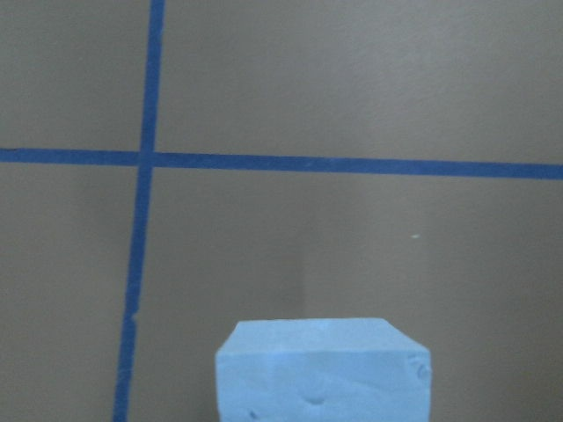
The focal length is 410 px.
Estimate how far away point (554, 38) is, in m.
0.26
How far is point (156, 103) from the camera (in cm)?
26.5
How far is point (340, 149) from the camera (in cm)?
25.8
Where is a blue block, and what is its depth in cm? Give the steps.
Pixel: (353, 369)
Edges: (216, 370), (430, 370)
Apparent size = 430 - 216 = 214 px
Actual size ≈ 6.9 cm
Depth = focal length · actual size / apparent size = 410 · 6.9 / 214 = 13.2 cm
